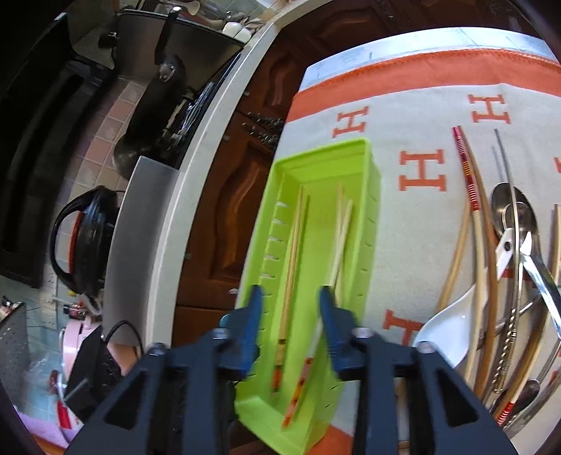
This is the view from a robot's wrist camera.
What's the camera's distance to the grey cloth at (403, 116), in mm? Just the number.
187

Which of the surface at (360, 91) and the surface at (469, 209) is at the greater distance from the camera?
surface at (360, 91)

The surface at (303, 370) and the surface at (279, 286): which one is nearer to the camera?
surface at (303, 370)

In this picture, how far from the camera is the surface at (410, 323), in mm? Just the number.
143

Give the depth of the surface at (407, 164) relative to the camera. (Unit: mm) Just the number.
177

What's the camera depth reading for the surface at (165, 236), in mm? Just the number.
315

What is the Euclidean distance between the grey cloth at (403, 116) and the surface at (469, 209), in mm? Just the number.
129

